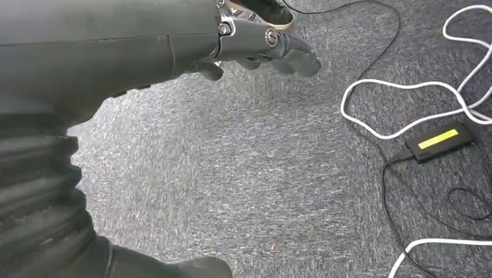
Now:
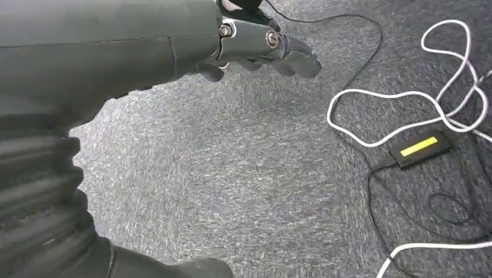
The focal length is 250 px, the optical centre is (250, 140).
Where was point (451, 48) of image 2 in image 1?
[475, 36]
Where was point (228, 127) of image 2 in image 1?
[238, 118]
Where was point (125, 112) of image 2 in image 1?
[135, 102]
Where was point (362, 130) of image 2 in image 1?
[377, 121]
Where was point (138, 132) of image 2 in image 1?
[148, 122]
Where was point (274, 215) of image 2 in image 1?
[285, 207]
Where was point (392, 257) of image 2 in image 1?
[407, 252]
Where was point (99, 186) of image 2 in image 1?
[109, 175]
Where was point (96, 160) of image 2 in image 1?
[106, 150]
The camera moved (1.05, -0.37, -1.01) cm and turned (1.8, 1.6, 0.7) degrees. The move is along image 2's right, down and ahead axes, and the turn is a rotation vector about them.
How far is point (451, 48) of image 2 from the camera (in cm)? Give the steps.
In image 1: (475, 36)
Lens distortion: small
Corrected for the turn = (475, 36) rotated by (-1.8, -1.6, -0.7) degrees = (459, 45)
Shift in x = 459 - 451 = 8 px, too small to triangulate
Depth by eye ≈ 57.5 cm
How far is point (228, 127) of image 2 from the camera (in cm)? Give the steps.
In image 1: (238, 118)
Lens distortion: small
Corrected for the turn = (238, 118) rotated by (-1.8, -1.6, -0.7) degrees = (231, 126)
Shift in x = 231 - 228 = 3 px, too small to triangulate
Depth by eye ≈ 78.5 cm
